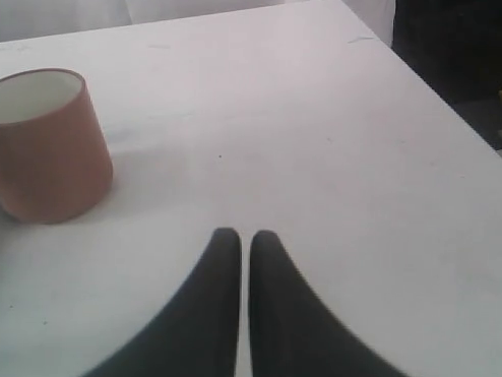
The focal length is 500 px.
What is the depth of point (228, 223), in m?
0.389
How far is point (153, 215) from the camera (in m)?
0.403
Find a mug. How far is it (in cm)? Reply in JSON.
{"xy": [32, 121], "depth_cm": 34.9}
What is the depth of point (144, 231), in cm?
39.0
